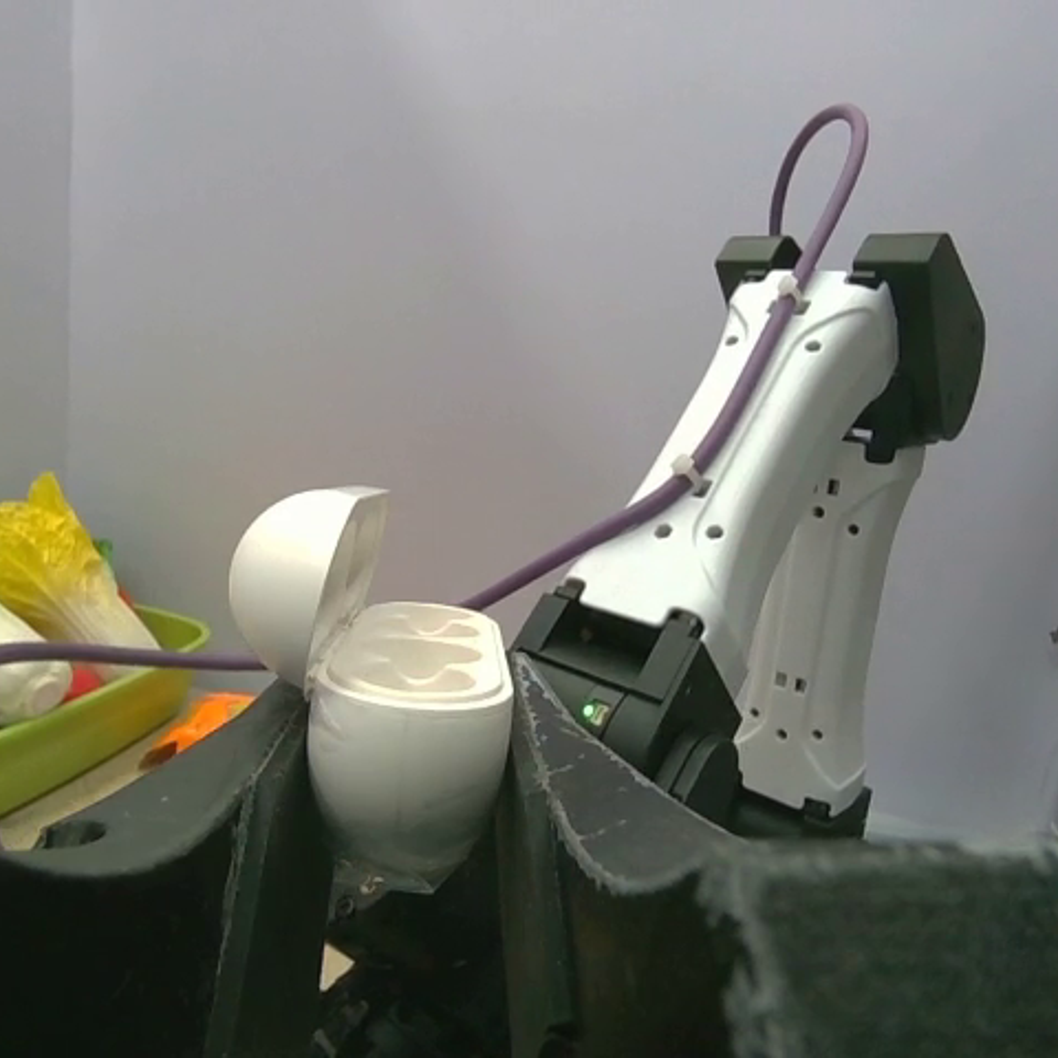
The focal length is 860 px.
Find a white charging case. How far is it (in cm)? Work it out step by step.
Pixel: (404, 682)
Endpoints: (309, 493), (466, 852)
Apparent span = sqrt((466 - 309)^2 + (852 - 493)^2) = 392 px
True span ≈ 5.3 cm
Distance = focal length * true span / apparent span = 860 * 5.3 / 392 = 11.6 cm
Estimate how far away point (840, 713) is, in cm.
43.8
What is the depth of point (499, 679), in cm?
11.7
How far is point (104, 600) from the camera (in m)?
0.738
